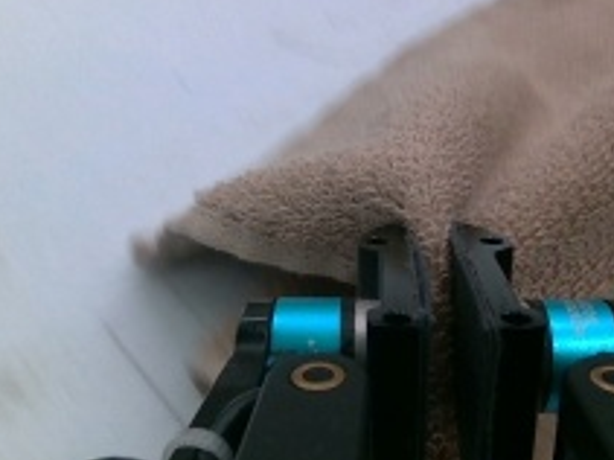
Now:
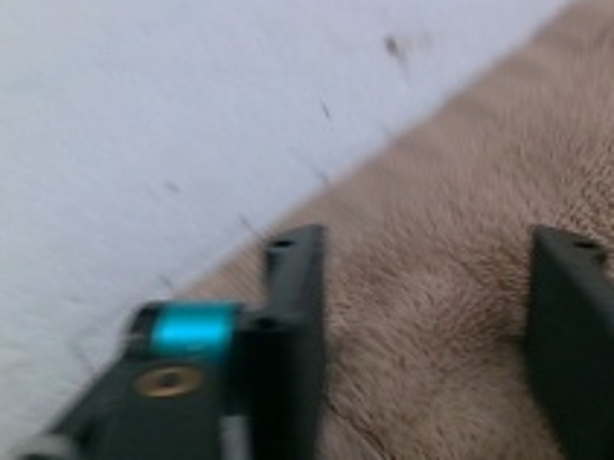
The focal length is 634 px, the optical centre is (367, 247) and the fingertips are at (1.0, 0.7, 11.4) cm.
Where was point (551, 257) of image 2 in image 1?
[455, 252]
